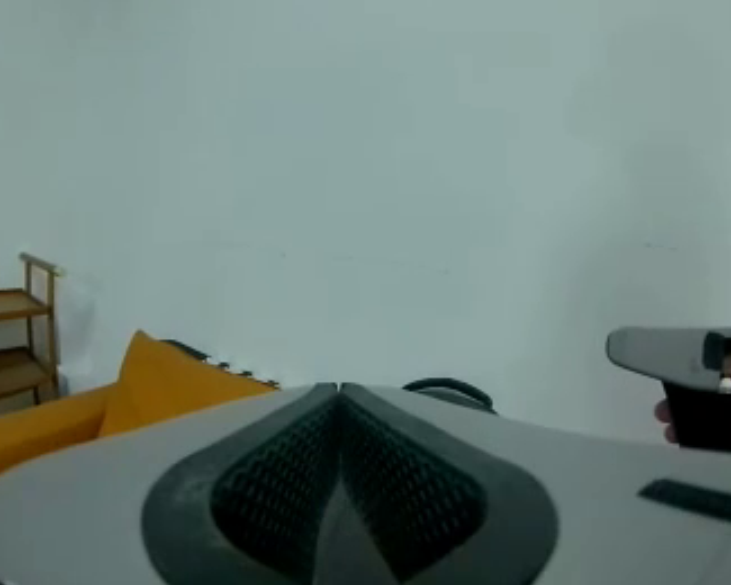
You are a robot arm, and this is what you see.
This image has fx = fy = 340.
**Find the depth of the spot at pixel 295,68.**
60.4 cm

**Find the depth of the spot at pixel 399,313.**
61.4 cm

**Find the depth of the spot at pixel 300,307.**
68.0 cm

**Find the depth of the spot at pixel 273,266.**
68.9 cm

**Find the depth of the spot at pixel 316,52.**
58.3 cm

